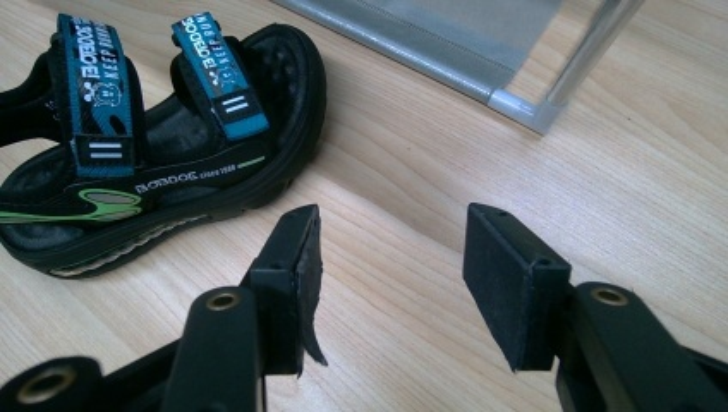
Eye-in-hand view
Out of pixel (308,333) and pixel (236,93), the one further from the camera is pixel (236,93).
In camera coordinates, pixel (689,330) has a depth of 171 mm.
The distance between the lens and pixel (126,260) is 204 mm.
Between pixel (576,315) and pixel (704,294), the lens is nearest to pixel (576,315).
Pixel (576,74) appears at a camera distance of 158 mm.
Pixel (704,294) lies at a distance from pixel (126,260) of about 292 mm.
